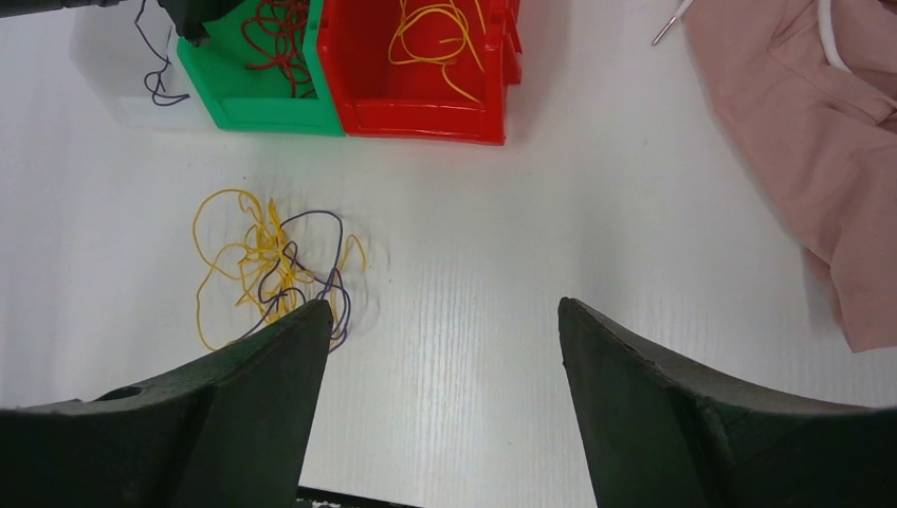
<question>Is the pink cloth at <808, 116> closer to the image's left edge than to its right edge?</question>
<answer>No</answer>
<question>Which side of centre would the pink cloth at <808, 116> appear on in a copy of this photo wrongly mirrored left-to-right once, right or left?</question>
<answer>Left</answer>
